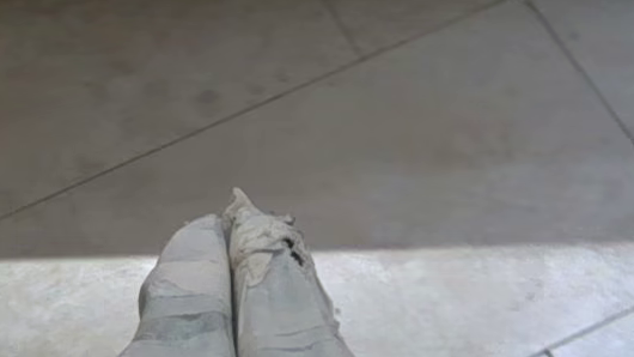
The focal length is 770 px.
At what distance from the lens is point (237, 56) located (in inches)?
33.61

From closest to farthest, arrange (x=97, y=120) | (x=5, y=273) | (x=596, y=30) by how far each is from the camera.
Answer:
(x=5, y=273) → (x=97, y=120) → (x=596, y=30)

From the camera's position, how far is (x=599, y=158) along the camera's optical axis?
838mm

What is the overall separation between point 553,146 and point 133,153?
16.67 inches

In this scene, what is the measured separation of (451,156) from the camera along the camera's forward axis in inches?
32.39

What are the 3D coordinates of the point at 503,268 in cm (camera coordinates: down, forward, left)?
(8.9, 77.6, -17.3)

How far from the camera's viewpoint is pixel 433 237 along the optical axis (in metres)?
0.782

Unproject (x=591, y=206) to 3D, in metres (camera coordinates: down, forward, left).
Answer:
(0.031, 0.813, -0.260)

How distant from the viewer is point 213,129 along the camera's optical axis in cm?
81.2

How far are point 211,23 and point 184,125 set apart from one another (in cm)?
13.0

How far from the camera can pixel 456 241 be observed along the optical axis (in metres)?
0.783

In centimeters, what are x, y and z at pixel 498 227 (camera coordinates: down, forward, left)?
(5.0, 79.4, -17.1)

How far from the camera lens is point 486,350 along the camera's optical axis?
29.03 inches

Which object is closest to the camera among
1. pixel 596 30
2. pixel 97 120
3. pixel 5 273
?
pixel 5 273

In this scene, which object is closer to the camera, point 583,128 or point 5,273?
point 5,273

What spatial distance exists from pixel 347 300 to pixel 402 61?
27.2 cm

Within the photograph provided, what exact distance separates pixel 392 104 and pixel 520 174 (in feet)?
0.473

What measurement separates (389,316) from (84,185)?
0.330 meters

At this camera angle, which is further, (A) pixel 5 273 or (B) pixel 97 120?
(B) pixel 97 120

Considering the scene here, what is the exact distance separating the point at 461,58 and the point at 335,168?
18.7 centimetres

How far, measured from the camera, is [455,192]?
805 millimetres

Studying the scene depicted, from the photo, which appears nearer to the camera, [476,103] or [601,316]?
[601,316]

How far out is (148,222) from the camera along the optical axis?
0.757 m
